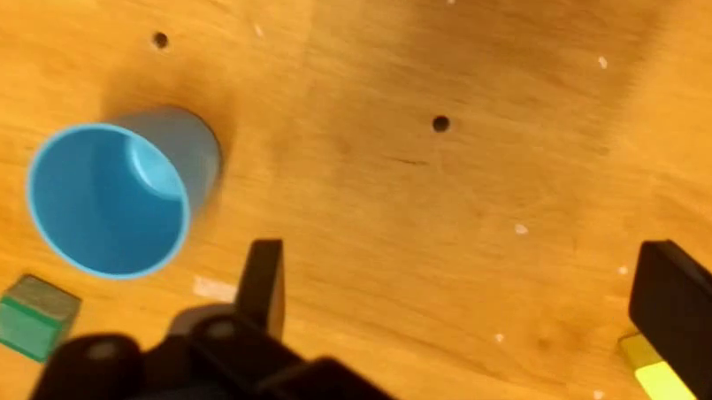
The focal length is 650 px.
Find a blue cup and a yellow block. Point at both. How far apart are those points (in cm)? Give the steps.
Blue cup: at (126, 169), depth ≈ 37.5 cm
Yellow block: at (669, 397), depth ≈ 38.1 cm
Gap across the image ≈ 34.3 cm
Depth gap = 38.1 - 37.5 = 0.6 cm
Straight-line distance = √(gap across the image² + depth gap²) = √(34.3² + 0.6²) = 34.3 cm
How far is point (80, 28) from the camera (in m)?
0.37
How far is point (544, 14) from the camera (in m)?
0.33
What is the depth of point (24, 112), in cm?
39.2
